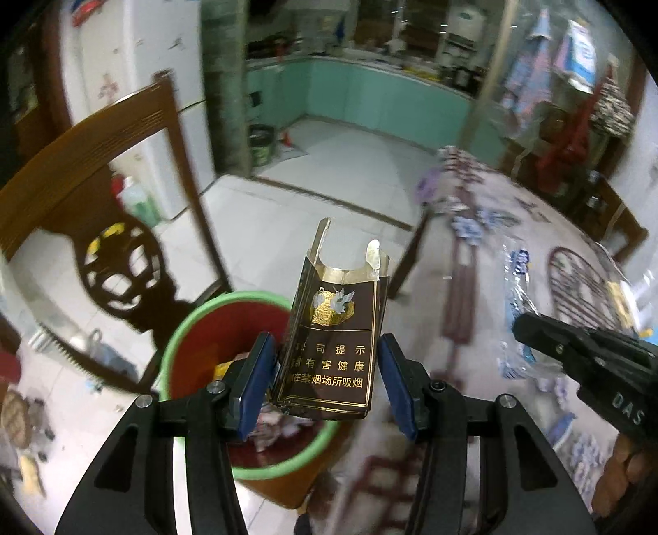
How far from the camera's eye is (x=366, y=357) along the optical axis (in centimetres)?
11.1

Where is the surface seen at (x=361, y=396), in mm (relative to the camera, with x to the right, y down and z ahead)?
(16, 55, 101)

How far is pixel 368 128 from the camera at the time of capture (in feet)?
7.783

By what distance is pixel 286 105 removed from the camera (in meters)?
2.005

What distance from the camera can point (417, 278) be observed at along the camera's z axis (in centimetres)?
33.1

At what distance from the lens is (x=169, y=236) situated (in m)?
1.276

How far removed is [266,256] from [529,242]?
1119mm

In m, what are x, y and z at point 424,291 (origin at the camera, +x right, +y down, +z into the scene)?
(0.127, 0.026, 0.304)

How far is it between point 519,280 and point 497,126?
992 mm

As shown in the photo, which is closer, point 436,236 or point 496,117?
point 436,236

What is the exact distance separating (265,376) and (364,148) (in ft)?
7.699

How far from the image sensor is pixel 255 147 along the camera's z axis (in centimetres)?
161.7

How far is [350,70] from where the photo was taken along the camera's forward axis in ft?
6.236

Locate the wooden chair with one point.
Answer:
(103, 173)

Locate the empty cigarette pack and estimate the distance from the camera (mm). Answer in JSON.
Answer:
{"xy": [335, 329], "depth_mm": 120}

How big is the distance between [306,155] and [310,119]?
0.928m

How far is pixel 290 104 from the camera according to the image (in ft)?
6.785

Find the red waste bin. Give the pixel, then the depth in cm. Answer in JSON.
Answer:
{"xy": [193, 325], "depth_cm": 31.8}

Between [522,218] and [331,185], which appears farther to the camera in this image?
[331,185]

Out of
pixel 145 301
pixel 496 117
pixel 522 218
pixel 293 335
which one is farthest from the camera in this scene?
pixel 496 117
